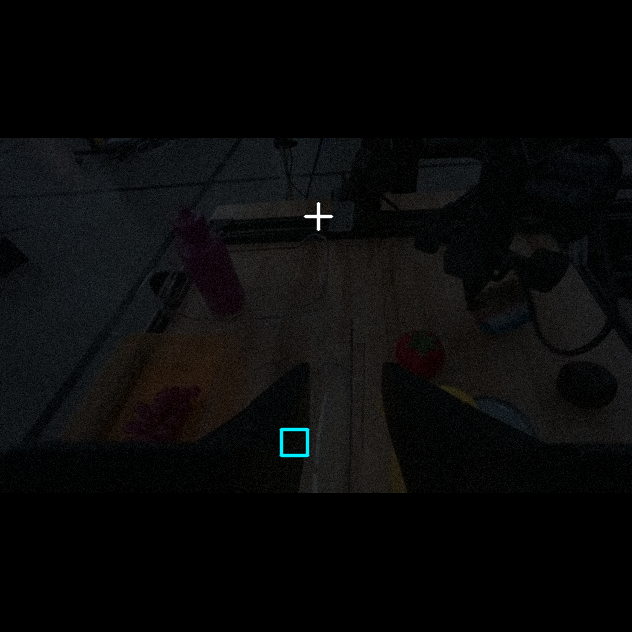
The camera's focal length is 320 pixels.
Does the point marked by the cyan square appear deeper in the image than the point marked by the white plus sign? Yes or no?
No.
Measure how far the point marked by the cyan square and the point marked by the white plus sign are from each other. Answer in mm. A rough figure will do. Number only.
716
